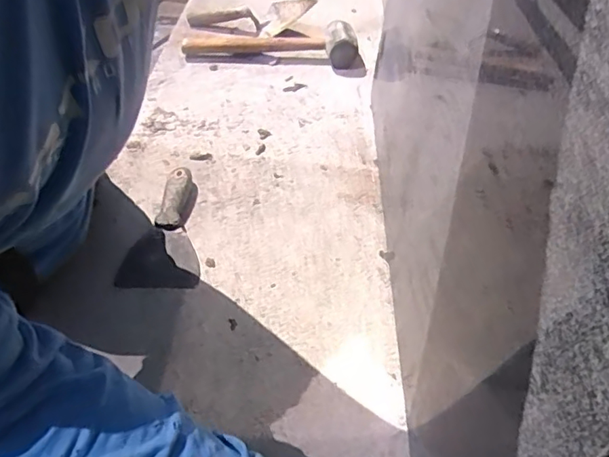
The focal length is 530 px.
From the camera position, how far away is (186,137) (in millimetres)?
852

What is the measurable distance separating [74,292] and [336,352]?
31.8 centimetres

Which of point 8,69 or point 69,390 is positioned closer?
point 8,69

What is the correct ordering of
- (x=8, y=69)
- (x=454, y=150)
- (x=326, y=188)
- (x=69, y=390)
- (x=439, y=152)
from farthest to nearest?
1. (x=326, y=188)
2. (x=439, y=152)
3. (x=454, y=150)
4. (x=69, y=390)
5. (x=8, y=69)

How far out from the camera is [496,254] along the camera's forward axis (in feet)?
2.374

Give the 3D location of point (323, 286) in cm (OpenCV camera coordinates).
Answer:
(2.3, 7.1, 64.9)

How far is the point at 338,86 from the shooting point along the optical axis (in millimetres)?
1006

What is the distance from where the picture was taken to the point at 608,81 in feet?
0.730

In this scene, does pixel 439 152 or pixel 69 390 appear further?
pixel 439 152

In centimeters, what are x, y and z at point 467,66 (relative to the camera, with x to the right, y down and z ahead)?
(13.0, -12.9, 42.1)

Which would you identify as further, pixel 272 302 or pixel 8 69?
pixel 272 302

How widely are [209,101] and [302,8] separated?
13.81 inches

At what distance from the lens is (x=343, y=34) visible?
1.031 m

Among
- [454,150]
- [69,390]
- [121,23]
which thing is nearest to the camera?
[121,23]

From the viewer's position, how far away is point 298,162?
82.5cm

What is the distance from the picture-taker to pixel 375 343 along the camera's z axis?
1.945ft

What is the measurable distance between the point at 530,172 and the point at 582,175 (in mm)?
673

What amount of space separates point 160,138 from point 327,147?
26.9 centimetres

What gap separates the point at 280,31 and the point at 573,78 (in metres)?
0.982

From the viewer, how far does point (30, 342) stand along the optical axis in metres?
0.345

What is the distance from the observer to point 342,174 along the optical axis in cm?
81.2

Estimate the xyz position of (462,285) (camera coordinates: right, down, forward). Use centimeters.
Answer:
(20.0, 7.3, 67.0)

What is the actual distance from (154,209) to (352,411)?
1.256ft
